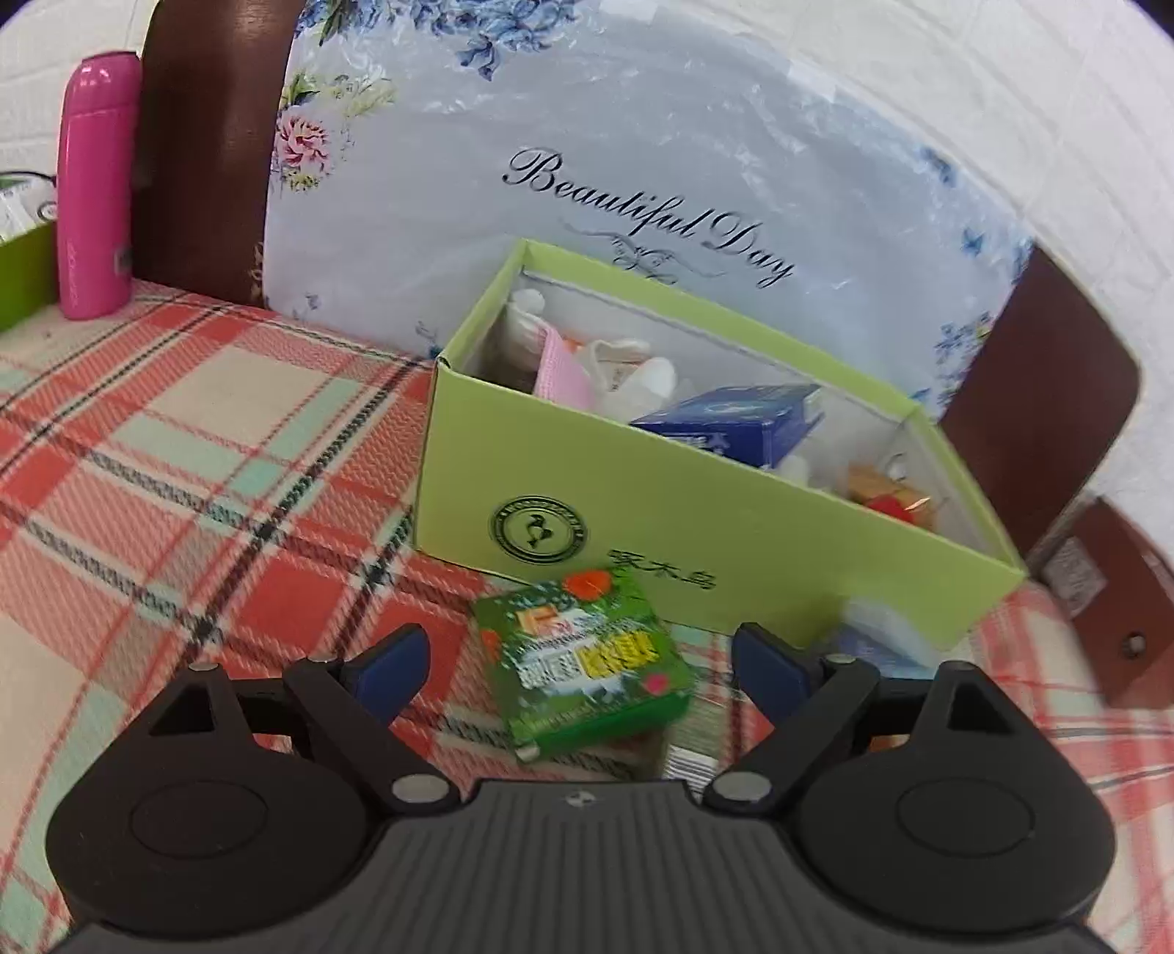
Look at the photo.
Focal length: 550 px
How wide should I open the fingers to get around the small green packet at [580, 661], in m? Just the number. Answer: 0.062
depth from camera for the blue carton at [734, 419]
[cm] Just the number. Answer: 22.6
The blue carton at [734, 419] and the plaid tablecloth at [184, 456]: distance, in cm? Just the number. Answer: 25.1
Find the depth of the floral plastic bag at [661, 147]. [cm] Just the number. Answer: 24.9
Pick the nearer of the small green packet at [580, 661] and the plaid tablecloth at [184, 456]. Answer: small green packet
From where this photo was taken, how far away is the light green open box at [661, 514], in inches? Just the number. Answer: 7.4
